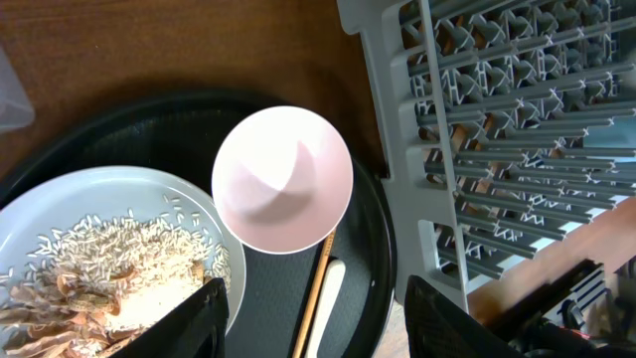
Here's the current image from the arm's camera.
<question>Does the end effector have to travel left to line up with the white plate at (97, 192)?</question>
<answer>Yep</answer>
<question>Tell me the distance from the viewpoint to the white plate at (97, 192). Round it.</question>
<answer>10 inches</answer>
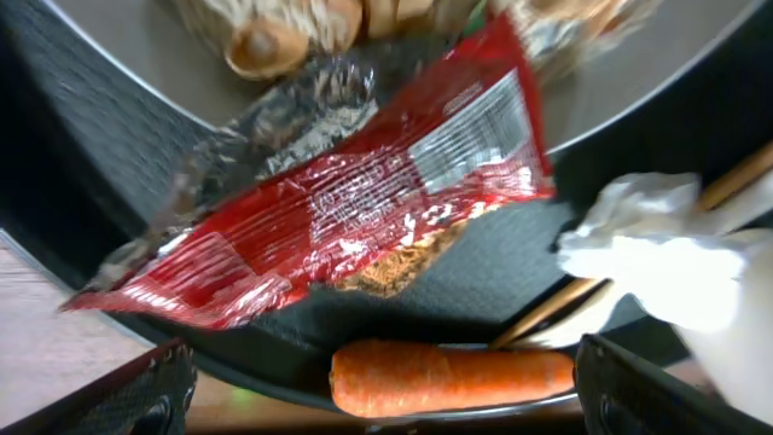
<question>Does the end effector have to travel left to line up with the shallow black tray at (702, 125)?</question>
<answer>Nope</answer>
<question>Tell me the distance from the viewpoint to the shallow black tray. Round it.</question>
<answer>6 inches</answer>
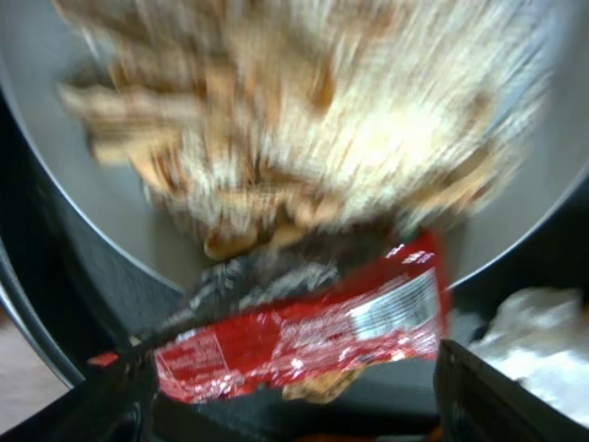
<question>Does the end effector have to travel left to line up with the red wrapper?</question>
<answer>Nope</answer>
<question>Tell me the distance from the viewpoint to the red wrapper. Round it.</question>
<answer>5 inches</answer>
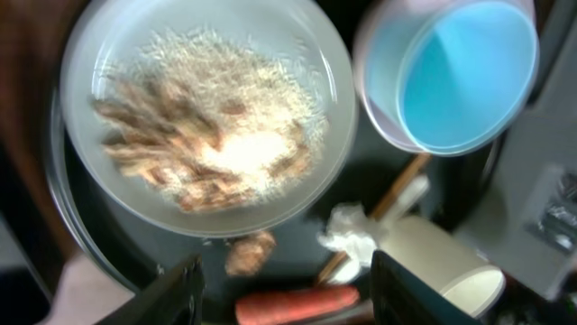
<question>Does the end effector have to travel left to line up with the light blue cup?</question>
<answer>Nope</answer>
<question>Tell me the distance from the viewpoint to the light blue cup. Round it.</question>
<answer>7 inches</answer>
